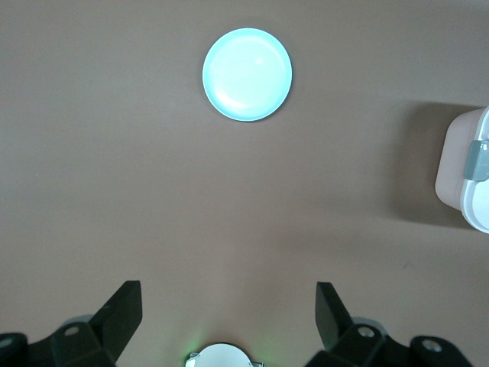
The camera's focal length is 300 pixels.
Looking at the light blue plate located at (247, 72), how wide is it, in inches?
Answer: It's about 7.2 in across.
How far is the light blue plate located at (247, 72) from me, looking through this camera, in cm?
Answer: I'd estimate 61.9 cm.
